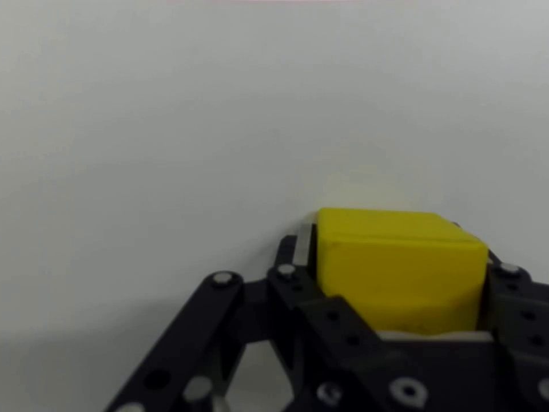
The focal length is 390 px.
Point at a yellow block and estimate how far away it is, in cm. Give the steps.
Location: (402, 280)
Edge pixels: (317, 266), (485, 278)
Size in pixels = √((485 − 317)² + (278 − 266)²) = 168 px
Actual size ≈ 5.3 cm
Depth = focal length × actual size / size in pixels = 390 × 5.3 / 168 = 12.3 cm
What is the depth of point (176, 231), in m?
0.16
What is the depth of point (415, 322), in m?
0.13
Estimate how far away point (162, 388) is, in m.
0.08
